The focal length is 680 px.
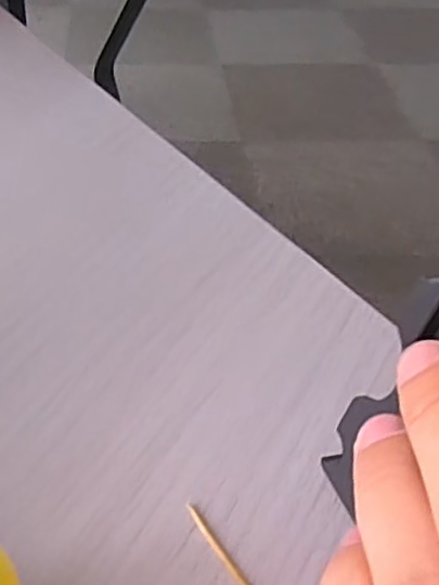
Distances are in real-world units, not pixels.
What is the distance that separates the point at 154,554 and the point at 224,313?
9.6 cm

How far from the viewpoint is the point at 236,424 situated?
7.85 inches

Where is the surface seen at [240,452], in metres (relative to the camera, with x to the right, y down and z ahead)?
(0.006, 0.045, 0.191)

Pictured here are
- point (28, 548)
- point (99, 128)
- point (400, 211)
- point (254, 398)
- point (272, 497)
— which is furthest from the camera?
point (400, 211)

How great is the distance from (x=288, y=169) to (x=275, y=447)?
1.515 m

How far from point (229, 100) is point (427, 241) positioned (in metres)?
0.751

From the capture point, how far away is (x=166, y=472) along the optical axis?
183mm

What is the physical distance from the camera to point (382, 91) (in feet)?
6.687

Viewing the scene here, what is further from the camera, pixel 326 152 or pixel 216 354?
pixel 326 152

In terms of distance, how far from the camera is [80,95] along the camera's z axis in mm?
353

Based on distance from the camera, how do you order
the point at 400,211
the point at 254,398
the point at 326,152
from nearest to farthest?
the point at 254,398 → the point at 400,211 → the point at 326,152

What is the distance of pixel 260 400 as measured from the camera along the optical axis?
0.208m

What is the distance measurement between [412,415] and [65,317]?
0.129m

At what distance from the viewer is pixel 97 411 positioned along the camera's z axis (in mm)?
197

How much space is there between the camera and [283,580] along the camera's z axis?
16.3cm

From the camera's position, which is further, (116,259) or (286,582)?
(116,259)

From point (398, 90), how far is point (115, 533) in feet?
6.777

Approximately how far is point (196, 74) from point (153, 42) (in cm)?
25.0

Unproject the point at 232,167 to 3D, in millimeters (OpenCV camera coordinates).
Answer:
(26, -292, 1641)

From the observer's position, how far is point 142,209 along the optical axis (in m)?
0.277

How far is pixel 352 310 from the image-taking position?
0.242m

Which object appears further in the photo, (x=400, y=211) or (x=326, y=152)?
(x=326, y=152)

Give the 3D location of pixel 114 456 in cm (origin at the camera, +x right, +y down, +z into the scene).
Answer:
(-2.9, 4.6, 18.5)
